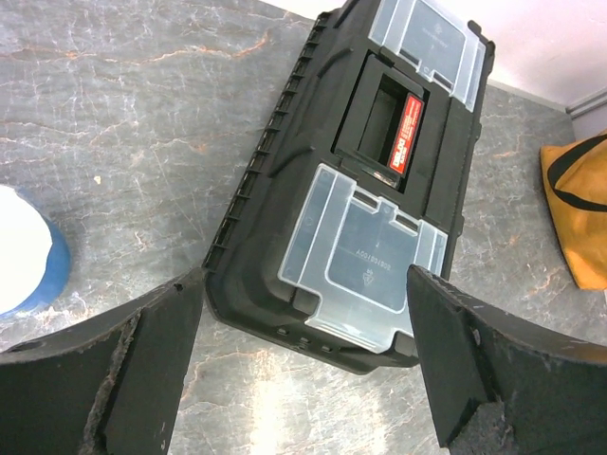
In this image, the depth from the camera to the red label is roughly 36.1 cm.
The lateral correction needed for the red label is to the right.
